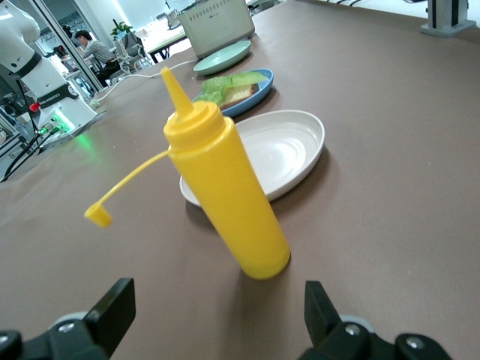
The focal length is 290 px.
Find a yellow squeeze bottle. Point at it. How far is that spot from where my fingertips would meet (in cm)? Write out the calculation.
Where the fingertips would meet: at (222, 286), depth ≈ 16.4 cm
Yellow squeeze bottle: at (207, 153), depth ≈ 17.2 cm
Ahead = object depth - fingertip depth = 17.2 - 16.4 = 0.8 cm
Right of the fingertips ≈ -1.0 cm
Down from the fingertips ≈ -7.6 cm
Total distance = sqrt(ahead^2 + right^2 + down^2) = sqrt(0.8^2 + (-1.0)^2 + (-7.6)^2) = 7.7 cm
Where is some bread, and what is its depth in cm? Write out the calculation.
Pixel: (237, 94)
Opposite edges: (222, 101), (257, 84)
Apparent size = sqrt((257 - 222)^2 + (101 - 84)^2) = 39 px
Physical size ≈ 8.0 cm
Distance from the camera = focal length * physical size / apparent size = 290 * 8.0 / 39 = 59.5 cm
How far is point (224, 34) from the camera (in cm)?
106.5
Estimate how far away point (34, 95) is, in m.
0.96
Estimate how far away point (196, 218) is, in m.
0.35
